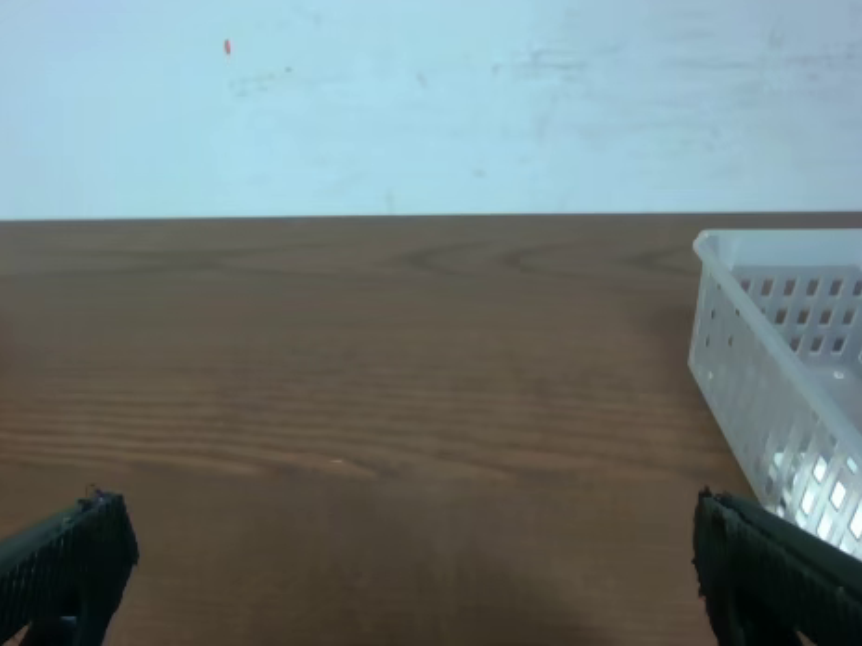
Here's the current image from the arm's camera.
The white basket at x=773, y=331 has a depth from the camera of 277 mm.
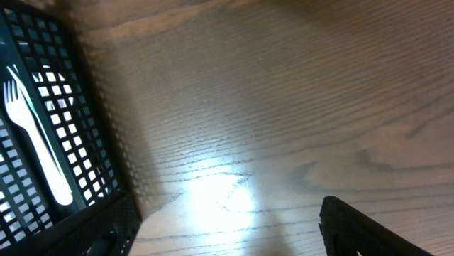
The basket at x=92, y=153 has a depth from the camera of 232 mm.
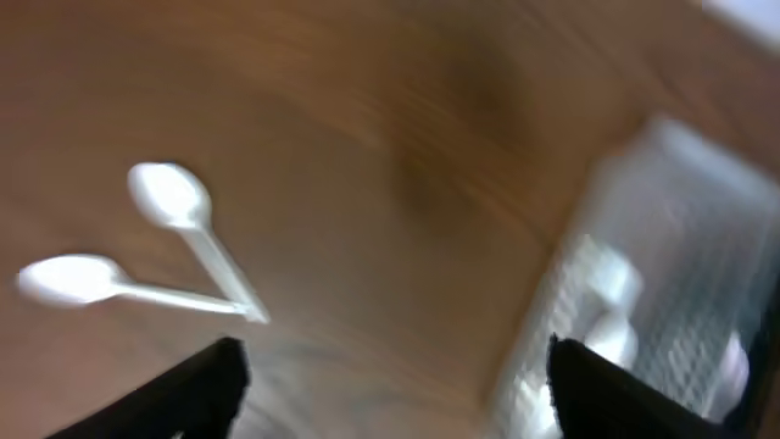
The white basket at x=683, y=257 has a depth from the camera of 420 mm.
